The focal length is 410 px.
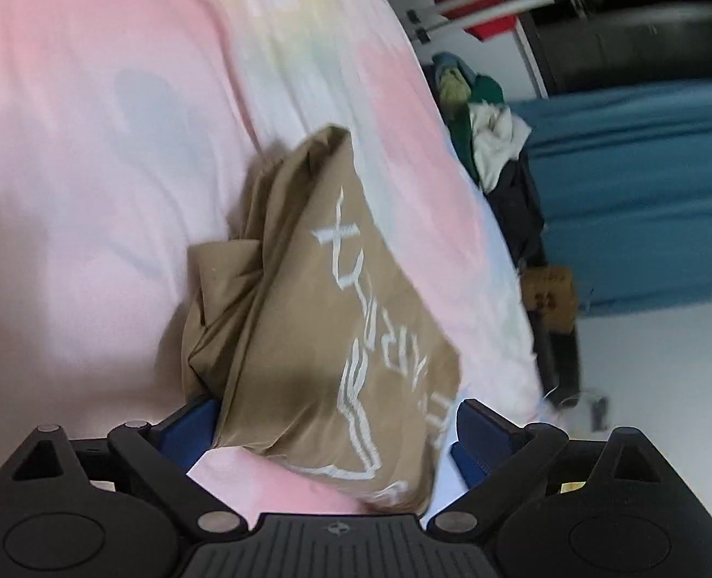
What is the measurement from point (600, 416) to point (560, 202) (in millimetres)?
1097

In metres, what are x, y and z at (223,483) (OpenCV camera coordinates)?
(-0.072, 0.106, 0.195)

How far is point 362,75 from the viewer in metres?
0.42

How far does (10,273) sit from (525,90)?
1.93 metres

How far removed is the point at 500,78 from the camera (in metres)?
1.57

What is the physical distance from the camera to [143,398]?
0.17 m

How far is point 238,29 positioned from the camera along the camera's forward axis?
259mm

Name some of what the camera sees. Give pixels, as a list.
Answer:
- tan shirt (313, 320)

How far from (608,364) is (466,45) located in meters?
1.77

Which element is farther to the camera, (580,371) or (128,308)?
(580,371)

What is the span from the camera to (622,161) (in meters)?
1.52

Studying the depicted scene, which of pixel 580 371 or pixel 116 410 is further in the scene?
pixel 580 371

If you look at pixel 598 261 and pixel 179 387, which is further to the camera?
pixel 598 261

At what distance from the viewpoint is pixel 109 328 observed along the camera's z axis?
0.16 meters

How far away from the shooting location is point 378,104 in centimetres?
44.9

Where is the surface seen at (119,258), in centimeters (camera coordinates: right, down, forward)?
(-11.2, -1.6, 17.0)

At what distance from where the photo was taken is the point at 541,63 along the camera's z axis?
148.4cm

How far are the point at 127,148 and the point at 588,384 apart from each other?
2277 mm
